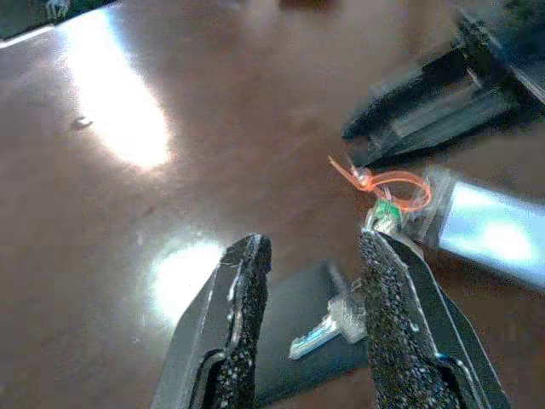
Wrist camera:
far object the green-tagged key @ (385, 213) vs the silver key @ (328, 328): the green-tagged key
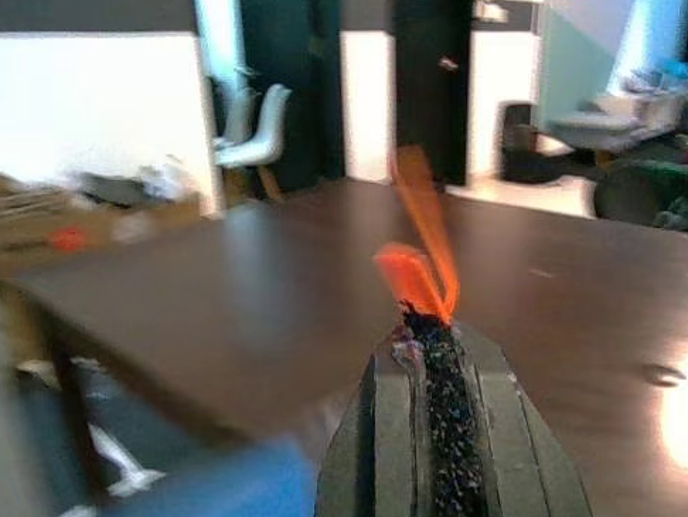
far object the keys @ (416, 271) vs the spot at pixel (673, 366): the spot at pixel (673, 366)
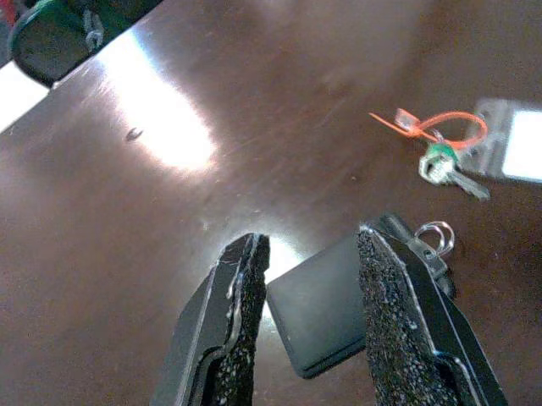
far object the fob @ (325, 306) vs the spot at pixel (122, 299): the spot at pixel (122, 299)
